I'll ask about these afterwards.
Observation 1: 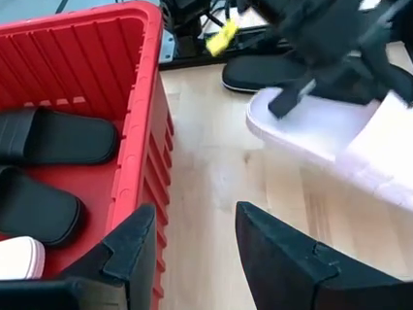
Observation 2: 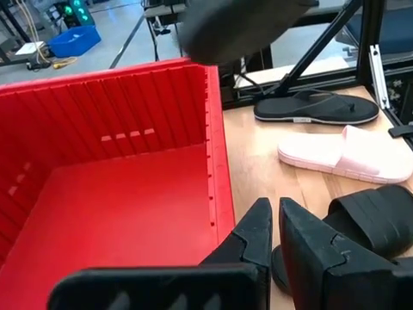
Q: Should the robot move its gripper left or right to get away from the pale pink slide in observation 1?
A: right
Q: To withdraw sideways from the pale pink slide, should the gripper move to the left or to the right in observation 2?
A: left
